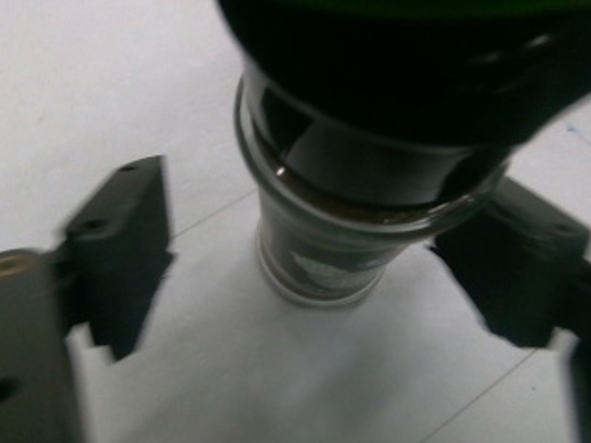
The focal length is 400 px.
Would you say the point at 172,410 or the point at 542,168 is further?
the point at 542,168

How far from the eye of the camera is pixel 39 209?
0.136 meters

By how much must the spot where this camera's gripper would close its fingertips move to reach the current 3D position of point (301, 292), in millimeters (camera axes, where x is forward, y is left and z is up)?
(4, -1, -24)

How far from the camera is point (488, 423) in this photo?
4.68 inches

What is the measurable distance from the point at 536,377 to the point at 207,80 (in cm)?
15.3

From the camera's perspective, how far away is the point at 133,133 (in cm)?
14.8

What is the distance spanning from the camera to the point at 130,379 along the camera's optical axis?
118 mm

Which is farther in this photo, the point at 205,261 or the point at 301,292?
the point at 205,261

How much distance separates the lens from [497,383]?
12.3 cm

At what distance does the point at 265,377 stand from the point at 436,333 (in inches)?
2.17

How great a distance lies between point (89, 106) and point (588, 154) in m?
0.188

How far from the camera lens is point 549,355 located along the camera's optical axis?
126 millimetres

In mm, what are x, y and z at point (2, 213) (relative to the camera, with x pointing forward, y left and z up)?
(135, 102, 3)

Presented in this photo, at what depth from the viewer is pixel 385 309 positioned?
129 mm

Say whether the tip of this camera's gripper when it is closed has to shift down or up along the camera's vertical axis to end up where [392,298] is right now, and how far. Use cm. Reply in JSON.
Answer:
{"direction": "down", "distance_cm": 2.9}

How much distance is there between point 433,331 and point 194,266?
7.9 centimetres

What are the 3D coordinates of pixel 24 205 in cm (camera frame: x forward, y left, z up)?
(13.6, 9.5, 0.6)

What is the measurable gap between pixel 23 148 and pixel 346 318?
0.132m

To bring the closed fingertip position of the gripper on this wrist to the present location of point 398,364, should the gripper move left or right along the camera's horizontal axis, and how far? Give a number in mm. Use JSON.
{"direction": "right", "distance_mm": 31}

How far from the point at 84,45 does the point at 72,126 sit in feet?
0.128

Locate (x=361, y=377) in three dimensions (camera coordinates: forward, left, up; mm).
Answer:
(122, -20, -47)

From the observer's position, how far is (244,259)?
0.435 ft

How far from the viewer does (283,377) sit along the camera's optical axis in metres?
0.121

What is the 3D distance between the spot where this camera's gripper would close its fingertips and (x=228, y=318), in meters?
0.045
